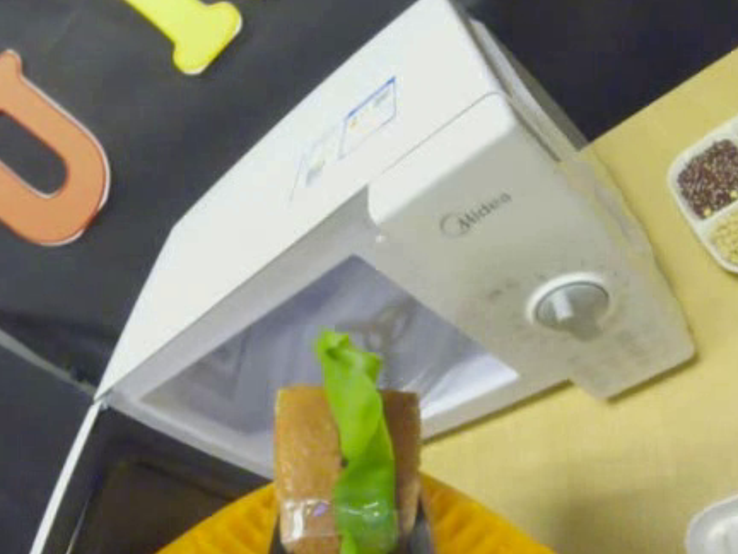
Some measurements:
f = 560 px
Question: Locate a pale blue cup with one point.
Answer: no pale blue cup in this image

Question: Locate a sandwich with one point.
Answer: (342, 462)

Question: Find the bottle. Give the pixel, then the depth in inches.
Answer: no bottle visible

